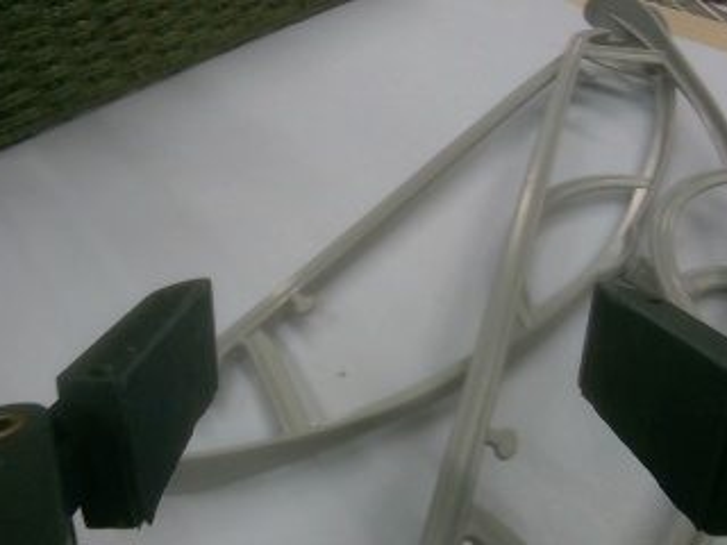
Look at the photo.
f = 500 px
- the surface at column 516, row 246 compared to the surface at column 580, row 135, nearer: The surface at column 516, row 246
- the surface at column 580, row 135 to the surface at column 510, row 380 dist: 7 in
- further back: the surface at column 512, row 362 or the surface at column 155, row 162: The surface at column 155, row 162
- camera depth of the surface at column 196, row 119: 12 in
